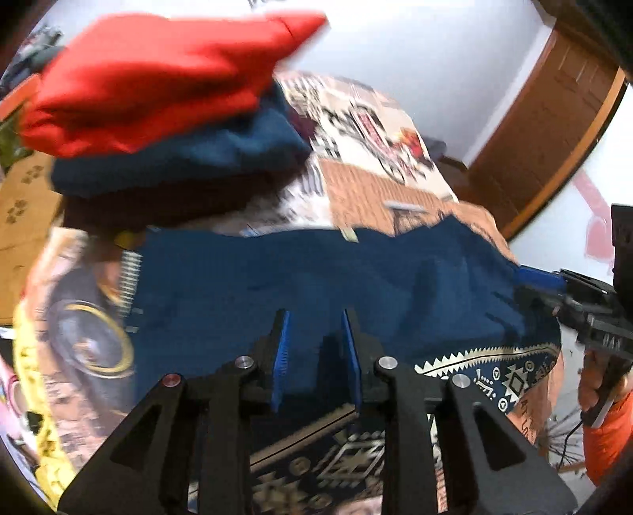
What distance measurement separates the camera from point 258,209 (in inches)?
10.25

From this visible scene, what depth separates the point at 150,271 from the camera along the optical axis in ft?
0.533

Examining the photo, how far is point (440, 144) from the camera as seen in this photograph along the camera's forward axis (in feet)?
4.392

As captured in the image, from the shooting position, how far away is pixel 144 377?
11.7cm

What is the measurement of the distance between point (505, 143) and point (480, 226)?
176.0 centimetres

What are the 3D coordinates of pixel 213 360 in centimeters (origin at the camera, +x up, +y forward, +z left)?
(-6.8, 13.6, 6.7)

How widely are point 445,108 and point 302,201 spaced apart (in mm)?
1733

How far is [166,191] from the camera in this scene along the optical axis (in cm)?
17.8

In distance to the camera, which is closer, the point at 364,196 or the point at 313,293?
the point at 313,293

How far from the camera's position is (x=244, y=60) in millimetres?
106

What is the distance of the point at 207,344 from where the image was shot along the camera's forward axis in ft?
0.467

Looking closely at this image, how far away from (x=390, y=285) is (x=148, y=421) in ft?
0.610

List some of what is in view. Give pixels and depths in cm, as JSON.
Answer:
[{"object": "dark blue garment", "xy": [336, 285], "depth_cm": 18.4}]

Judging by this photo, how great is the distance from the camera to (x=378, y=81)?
1.143m

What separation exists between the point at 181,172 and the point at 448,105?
1.860 metres

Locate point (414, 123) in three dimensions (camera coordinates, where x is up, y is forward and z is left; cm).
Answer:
(92.8, 144.5, -69.6)

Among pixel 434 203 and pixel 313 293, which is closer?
pixel 313 293

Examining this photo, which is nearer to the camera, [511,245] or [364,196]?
[364,196]
